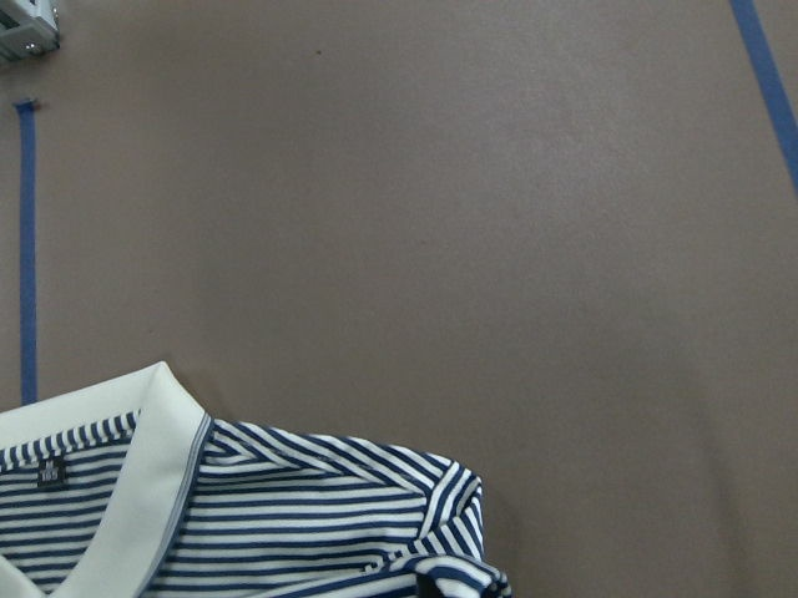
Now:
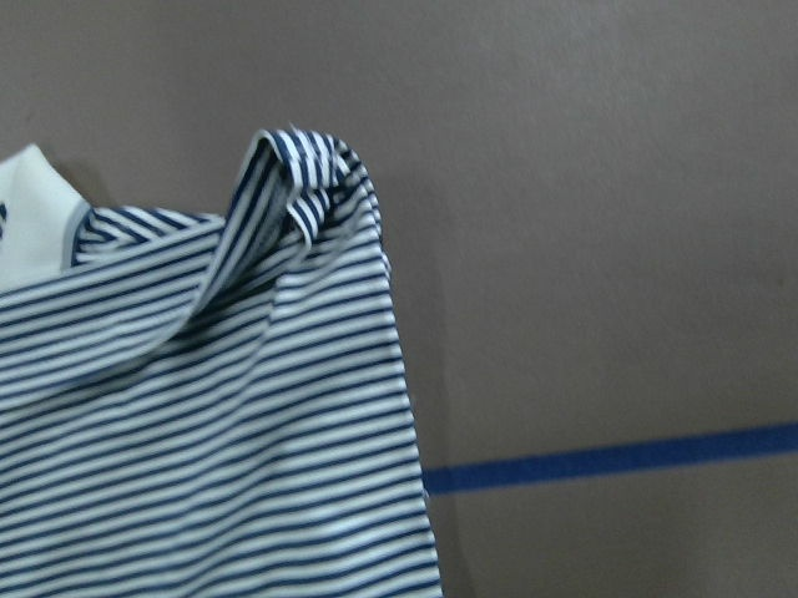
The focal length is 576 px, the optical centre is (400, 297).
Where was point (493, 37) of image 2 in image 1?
[565, 292]
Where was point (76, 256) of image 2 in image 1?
[200, 468]
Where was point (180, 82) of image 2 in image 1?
[293, 313]
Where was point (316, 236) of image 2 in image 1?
moved
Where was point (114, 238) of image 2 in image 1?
[235, 453]
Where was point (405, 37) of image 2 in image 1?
[490, 287]
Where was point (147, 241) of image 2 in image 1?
[269, 461]
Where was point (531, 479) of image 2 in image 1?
out of view
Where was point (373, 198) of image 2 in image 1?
moved
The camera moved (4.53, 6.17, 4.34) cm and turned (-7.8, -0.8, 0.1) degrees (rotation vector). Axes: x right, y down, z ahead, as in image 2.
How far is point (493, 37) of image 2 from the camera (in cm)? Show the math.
Match in image 1: (565, 292)
Lens distortion: small
With the camera's turn undone = (565, 292) rotated by (7.8, 0.8, -0.1) degrees = (575, 213)
Shift in y = 213 - 37 = 176 px
Pixels from centre = 213 - 297 = -84 px
Depth = (focal length * move down - pixels from centre * move ahead) / shift = (576 * 6.17 - (-84) * 4.34) / 176 = (3553.92 - (-364.56)) / 176 = 3918.48 / 176 = 22.3 cm
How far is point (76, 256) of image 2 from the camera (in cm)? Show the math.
Match in image 1: (200, 468)
Lens distortion: small
With the camera's turn undone = (200, 468) rotated by (7.8, 0.8, -0.1) degrees = (215, 385)
Shift in x = 215 - 76 = 139 px
Pixels from centre = 215 - 400 = -185 px
Depth = (focal length * move right - pixels from centre * move ahead) / shift = (576 * 4.53 - (-185) * 4.34) / 139 = (2609.28 - (-802.9)) / 139 = 3412.18 / 139 = 24.5 cm
